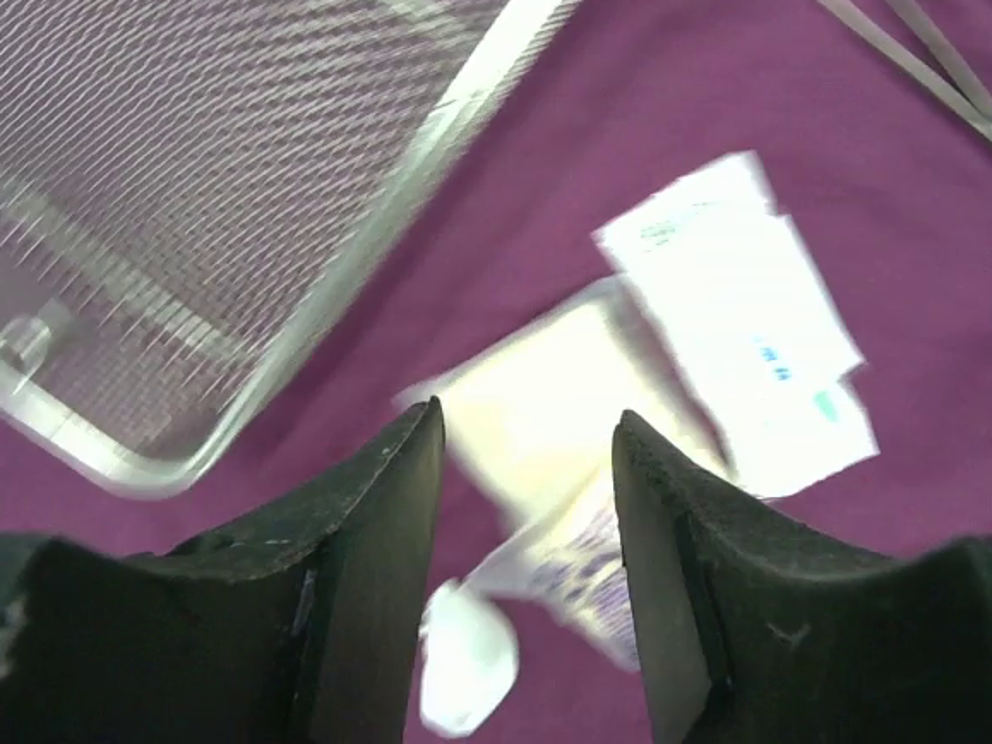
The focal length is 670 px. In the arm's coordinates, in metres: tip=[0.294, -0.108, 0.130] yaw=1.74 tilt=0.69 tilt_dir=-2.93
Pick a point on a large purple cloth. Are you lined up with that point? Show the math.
Large purple cloth: at (699, 57)
Where the gripper would land if lowered straight down: (538, 339)
Error right in the image ≈ 0.057 m
Error up in the image ≈ 0.101 m
Image right, in the arm's axes = (cos(yaw), sin(yaw)) = (cos(1.74), sin(1.74)) = (-0.168, 0.986)
Image up, in the arm's axes = (-sin(yaw), cos(yaw)) = (-0.986, -0.168)
Move = error right × image right + error up × image up = 0.057 × (-0.168, 0.986) + 0.101 × (-0.986, -0.168) = (-0.109, 0.039) m
Goal = tip + move = (0.294, -0.108) + (-0.109, 0.039) = (0.185, -0.069) m
Length of the move = √((-0.109)² + 0.039²) = 0.116 m
Lined up (within 0.02 m)? 0.116 ≥ 0.02, so no
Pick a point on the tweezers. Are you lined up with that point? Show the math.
Tweezers: at (965, 96)
Where the gripper would land if lowered straight down: (538, 339)
Error right in the image ≈ 0.151 m
Error up in the image ≈ 0.088 m
Image right, in the arm's axes = (cos(yaw), sin(yaw)) = (cos(1.74), sin(1.74)) = (-0.168, 0.986)
Image up, in the arm's axes = (-sin(yaw), cos(yaw)) = (-0.986, -0.168)
Move = error right × image right + error up × image up = 0.151 × (-0.168, 0.986) + 0.088 × (-0.986, -0.168) = (-0.112, 0.134) m
Goal = tip + move = (0.294, -0.108) + (-0.112, 0.134) = (0.182, 0.026) m
Length of the move = √((-0.112)² + 0.134²) = 0.175 m
Lined up (within 0.02 m)? 0.175 ≥ 0.02, so no
